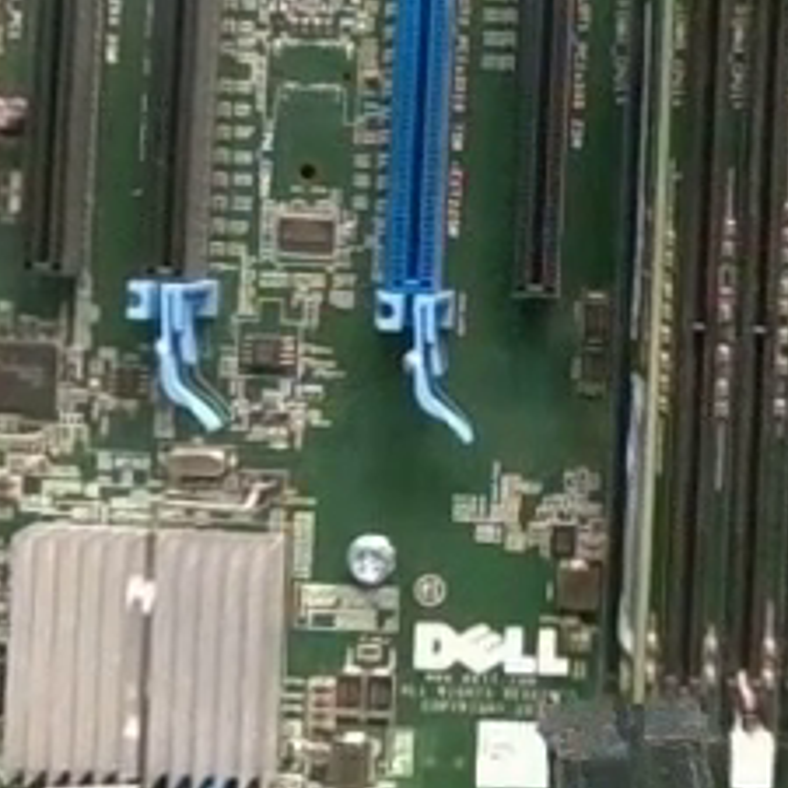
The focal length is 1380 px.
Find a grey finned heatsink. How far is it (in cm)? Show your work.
Pixel: (145, 635)
Edge pixels: (7, 653), (280, 663)
Apparent size = sqrt((280 - 7)^2 + (663 - 653)^2) = 273 px
Actual size ≈ 4.5 cm
Depth = focal length * actual size / apparent size = 1380 * 4.5 / 273 = 22.7 cm
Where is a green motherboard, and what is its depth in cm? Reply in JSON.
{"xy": [541, 558], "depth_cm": 23.9}
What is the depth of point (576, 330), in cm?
24.0
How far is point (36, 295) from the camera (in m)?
0.239
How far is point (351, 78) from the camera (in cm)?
24.1
